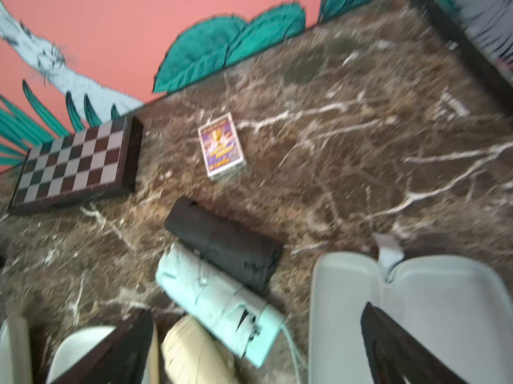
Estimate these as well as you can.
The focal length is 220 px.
range to the mint umbrella at (215, 298) (mm):
245
range to the black umbrella at (225, 247) (mm):
263
the black umbrella at (225, 247) sideways correction (mm; count right as positive):
-40
